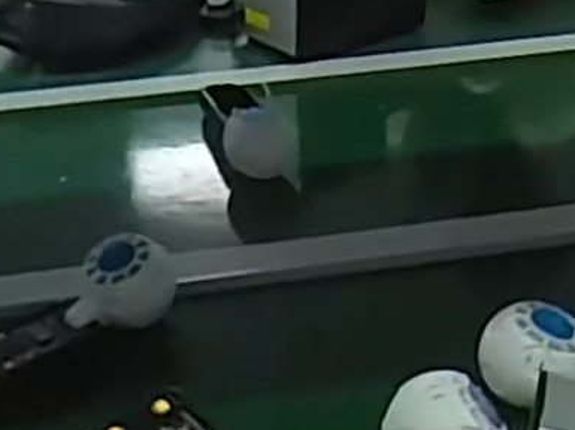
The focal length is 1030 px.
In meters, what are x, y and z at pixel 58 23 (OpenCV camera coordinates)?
(-0.260, -0.218, 1.164)

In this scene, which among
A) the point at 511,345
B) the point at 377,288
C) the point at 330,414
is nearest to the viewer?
the point at 511,345

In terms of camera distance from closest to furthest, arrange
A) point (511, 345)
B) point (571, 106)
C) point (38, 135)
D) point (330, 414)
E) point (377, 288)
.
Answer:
point (511, 345), point (330, 414), point (377, 288), point (38, 135), point (571, 106)

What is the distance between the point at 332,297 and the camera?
792 mm

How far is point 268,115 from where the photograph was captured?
91.0 centimetres

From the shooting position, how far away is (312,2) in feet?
3.575

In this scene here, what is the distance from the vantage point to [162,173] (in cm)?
99.3

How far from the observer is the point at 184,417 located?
1.440ft

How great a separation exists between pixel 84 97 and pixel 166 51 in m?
0.167

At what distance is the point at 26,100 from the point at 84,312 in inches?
17.95

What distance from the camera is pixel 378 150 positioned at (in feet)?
3.940

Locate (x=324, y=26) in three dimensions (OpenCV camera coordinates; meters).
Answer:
(0.040, -0.203, 1.112)

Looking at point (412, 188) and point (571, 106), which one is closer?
point (412, 188)

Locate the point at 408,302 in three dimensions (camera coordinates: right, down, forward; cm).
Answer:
(9.7, 7.0, 83.0)

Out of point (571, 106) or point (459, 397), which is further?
point (571, 106)

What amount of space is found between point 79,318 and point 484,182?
0.840m

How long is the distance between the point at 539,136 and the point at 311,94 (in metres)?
0.629

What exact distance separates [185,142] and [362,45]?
0.813 feet

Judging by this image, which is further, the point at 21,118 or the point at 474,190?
the point at 474,190

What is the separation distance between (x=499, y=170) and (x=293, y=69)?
428 millimetres

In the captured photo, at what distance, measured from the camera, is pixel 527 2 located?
1.306 metres

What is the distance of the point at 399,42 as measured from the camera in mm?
1176

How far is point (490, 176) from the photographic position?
1.415m
